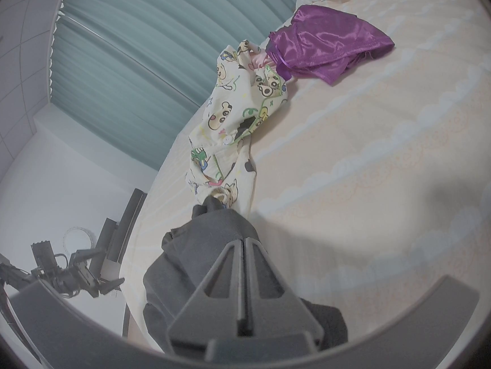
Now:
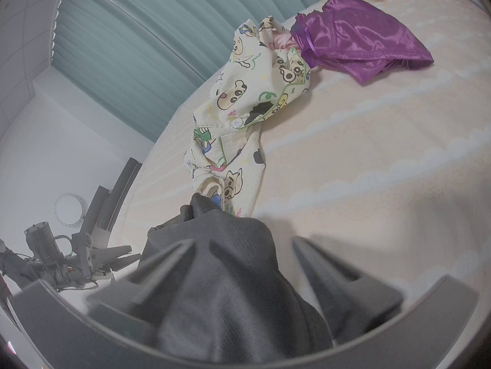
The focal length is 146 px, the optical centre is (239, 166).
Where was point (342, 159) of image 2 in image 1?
[320, 153]
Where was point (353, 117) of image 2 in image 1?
[326, 115]
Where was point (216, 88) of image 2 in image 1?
[208, 112]
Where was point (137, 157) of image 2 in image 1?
[142, 187]
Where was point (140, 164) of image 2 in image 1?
[145, 194]
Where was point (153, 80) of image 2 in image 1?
[150, 111]
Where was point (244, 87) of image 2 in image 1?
[230, 107]
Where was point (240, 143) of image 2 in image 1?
[233, 157]
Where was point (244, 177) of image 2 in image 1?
[239, 186]
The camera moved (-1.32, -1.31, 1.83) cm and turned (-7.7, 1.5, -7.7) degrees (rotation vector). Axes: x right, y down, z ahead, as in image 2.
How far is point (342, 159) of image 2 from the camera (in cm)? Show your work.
In image 1: (320, 153)
Lens distortion: too large to triangulate
Depth by eye ≈ 11.0 cm
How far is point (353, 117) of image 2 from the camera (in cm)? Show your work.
In image 1: (326, 115)
Lens distortion: too large to triangulate
Depth by eye ≈ 12.0 cm
